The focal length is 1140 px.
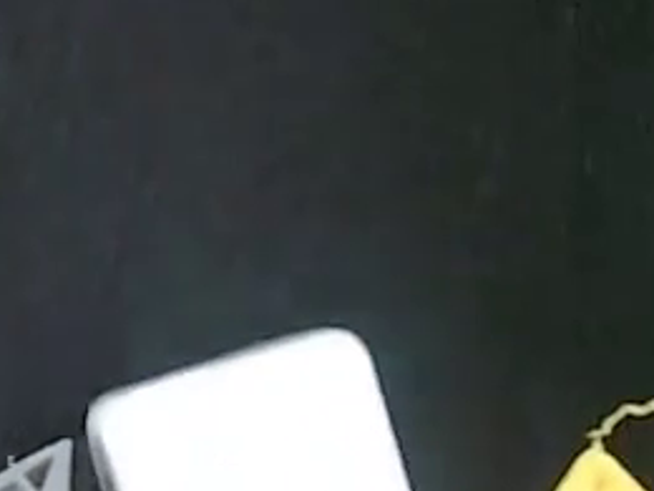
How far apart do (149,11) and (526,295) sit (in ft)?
0.17

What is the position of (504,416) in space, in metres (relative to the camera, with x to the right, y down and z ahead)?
(0.019, 0.019, 0.131)

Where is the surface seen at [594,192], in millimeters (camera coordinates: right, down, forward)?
(30, -6, 137)

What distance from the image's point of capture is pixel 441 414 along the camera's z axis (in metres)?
0.13

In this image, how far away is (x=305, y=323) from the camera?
0.410 ft

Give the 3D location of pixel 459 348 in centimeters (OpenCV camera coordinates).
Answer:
(1.4, 1.1, 13.0)

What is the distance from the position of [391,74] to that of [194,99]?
2.2 centimetres

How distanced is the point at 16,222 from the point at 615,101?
0.07m

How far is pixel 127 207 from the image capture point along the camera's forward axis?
0.393ft

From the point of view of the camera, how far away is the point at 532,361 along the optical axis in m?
0.13

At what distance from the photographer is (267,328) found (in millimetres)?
124

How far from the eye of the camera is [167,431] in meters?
0.10

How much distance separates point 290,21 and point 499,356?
44 millimetres

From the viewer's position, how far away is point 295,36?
12.7cm

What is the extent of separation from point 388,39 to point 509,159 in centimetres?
1.9

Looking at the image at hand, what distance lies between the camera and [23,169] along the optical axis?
0.383 feet

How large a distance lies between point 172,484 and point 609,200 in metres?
0.06

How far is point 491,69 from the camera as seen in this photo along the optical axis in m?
0.13
